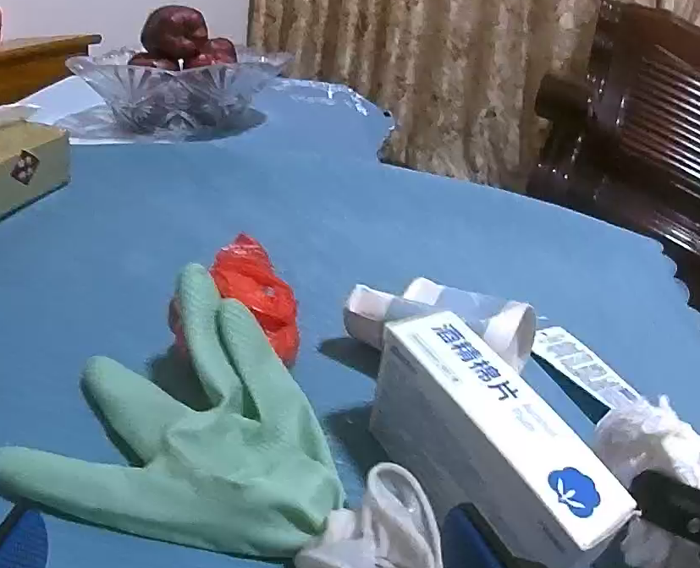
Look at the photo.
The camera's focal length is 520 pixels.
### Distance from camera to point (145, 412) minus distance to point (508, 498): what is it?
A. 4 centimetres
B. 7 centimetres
A

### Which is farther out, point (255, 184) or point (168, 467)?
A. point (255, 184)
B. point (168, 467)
A

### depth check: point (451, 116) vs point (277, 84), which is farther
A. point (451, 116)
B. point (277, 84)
A

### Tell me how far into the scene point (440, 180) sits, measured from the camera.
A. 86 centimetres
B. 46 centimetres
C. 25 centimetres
B

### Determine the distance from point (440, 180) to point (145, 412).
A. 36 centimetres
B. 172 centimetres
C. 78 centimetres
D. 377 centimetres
A

